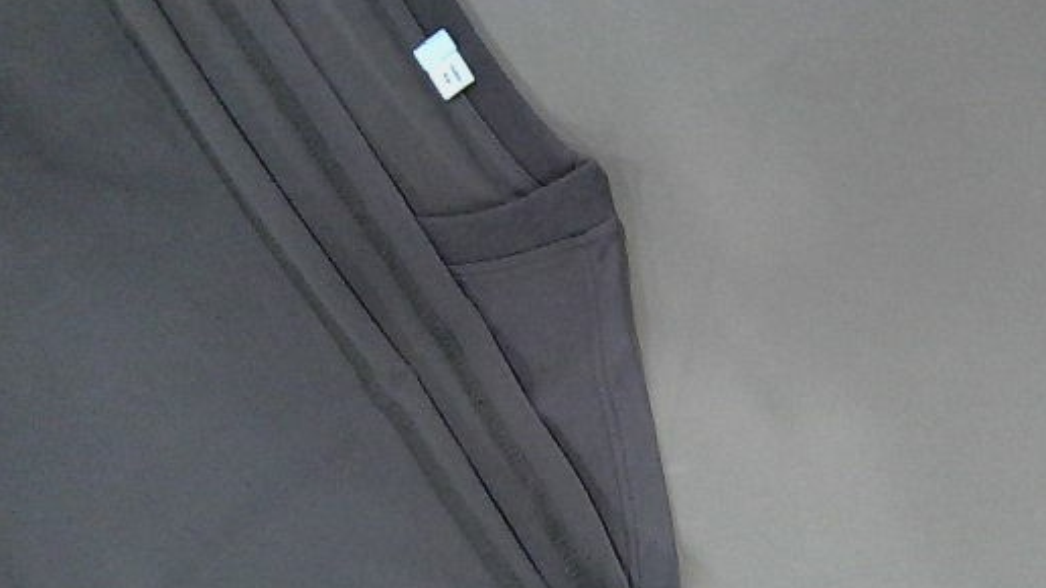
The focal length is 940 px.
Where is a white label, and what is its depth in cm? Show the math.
Pixel: (438, 57)
Opposite edges: (426, 38), (461, 88)
Apparent size = √((461 − 426)² + (88 − 38)²) = 61 px
True size ≈ 2.0 cm
Distance from the camera = focal length × true size / apparent size = 940 × 2.0 / 61 = 30.8 cm
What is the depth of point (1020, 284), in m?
0.268
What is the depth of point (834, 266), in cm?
28.3
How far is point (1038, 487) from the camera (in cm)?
28.0
